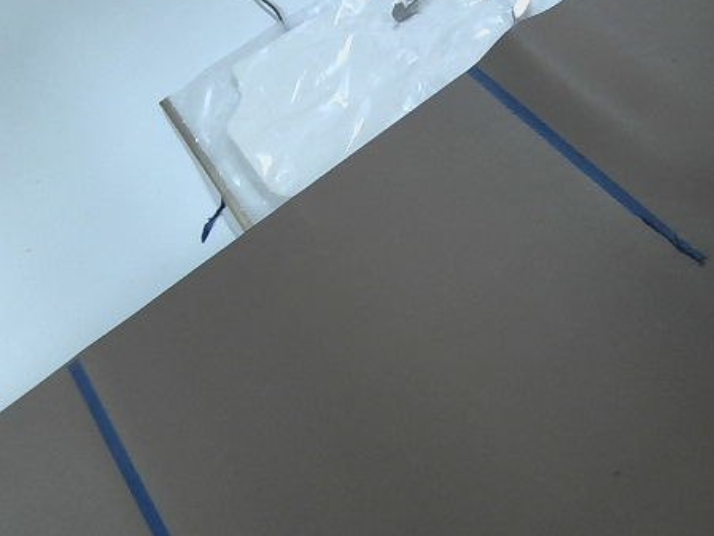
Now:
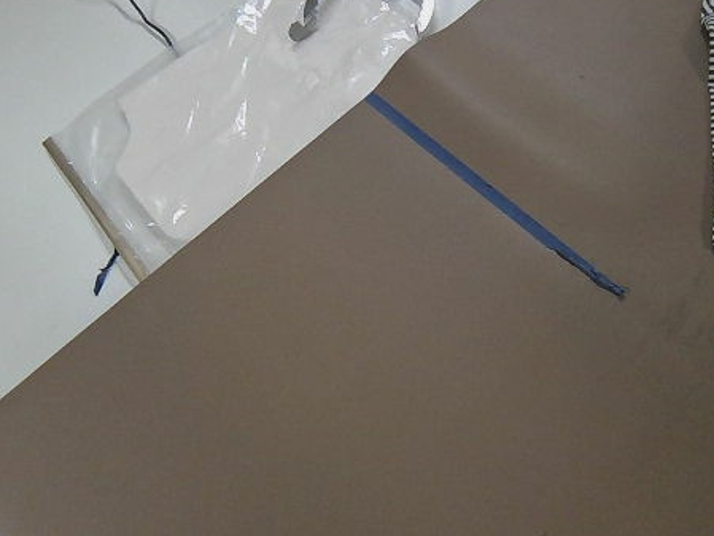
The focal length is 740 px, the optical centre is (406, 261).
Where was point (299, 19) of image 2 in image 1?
[403, 1]
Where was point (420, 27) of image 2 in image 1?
[517, 13]
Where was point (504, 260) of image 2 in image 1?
[592, 223]
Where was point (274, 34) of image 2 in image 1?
[377, 13]
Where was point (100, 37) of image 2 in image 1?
[216, 10]
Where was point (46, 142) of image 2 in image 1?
[163, 102]
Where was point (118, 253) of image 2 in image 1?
[225, 205]
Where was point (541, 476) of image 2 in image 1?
[616, 418]
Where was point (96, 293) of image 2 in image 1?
[203, 240]
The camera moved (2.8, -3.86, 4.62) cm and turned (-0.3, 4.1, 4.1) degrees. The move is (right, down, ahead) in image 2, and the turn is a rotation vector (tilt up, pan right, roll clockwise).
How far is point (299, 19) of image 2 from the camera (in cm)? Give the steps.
Match in image 1: (403, 1)
Lens distortion: small
With the camera's turn undone = (403, 1) rotated by (0.3, -4.1, -4.1) degrees = (331, -2)
Parallax in x = 331 - 299 = 32 px
Pixels from centre = 331 - 406 = -75 px
Depth = (focal length * move right - pixels from centre * move ahead) / parallax = (740 * 2.8 - (-75) * 4.62) / 32 = (2072 - (-346.5)) / 32 = 2418.5 / 32 = 75.6 cm
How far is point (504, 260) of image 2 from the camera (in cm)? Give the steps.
Match in image 1: (592, 223)
Lens distortion: small
With the camera's turn undone = (592, 223) rotated by (0.3, -4.1, -4.1) degrees = (533, 209)
Parallax in y = 209 - 260 = -51 px
Pixels from centre = 209 - 261 = -52 px
Depth = (focal length * move down - pixels from centre * move ahead) / parallax = (740 * (-3.86) - (-52) * 4.62) / (-51) = (-2856.4 - (-240.24)) / (-51) = -2616.16 / (-51) = 51.3 cm
